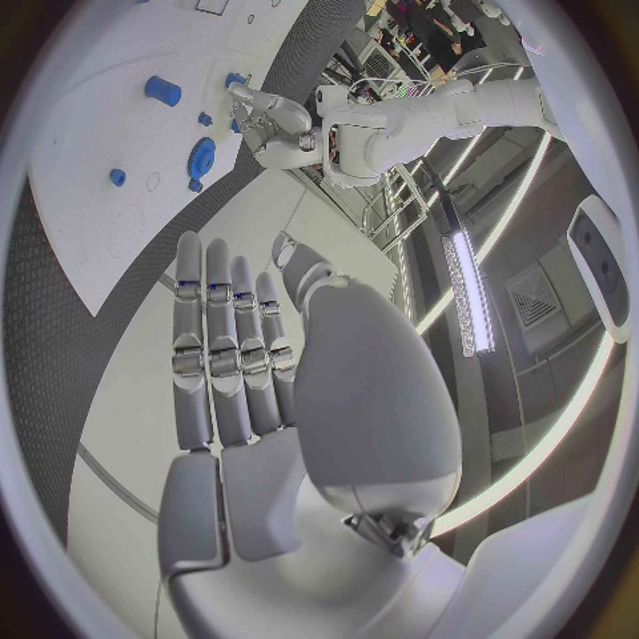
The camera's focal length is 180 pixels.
**Does the camera see pixel (293, 203) from a shorter distance than pixel (404, 191)?**
yes

**Does the camera see pixel (429, 297) from a shorter distance than pixel (244, 180)?**
no

**Does the camera see pixel (429, 242) from a shorter distance than pixel (442, 352)?**
no

